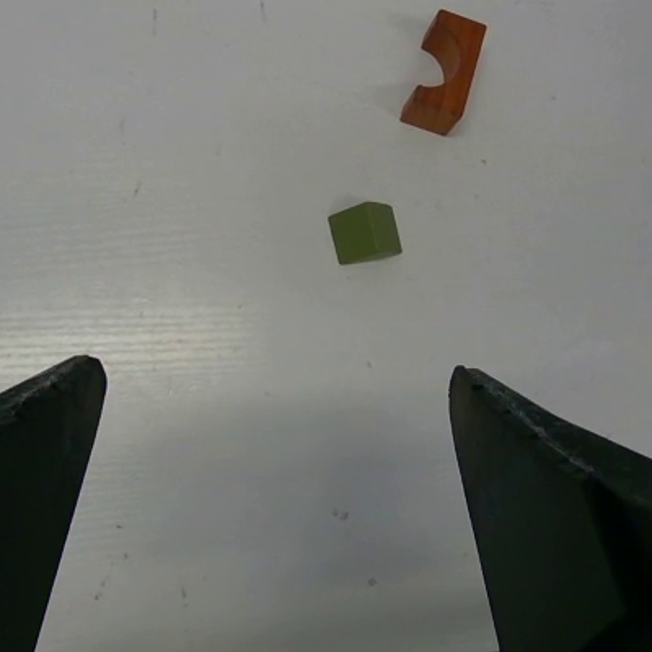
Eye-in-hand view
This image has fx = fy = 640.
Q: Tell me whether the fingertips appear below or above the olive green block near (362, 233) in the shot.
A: below
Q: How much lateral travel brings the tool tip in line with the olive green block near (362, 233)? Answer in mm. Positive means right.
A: +40
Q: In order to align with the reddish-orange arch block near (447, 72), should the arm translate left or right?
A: right
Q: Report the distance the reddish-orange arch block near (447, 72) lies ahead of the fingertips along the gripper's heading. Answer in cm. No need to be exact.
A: 27
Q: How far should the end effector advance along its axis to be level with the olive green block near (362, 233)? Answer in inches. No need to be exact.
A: 7
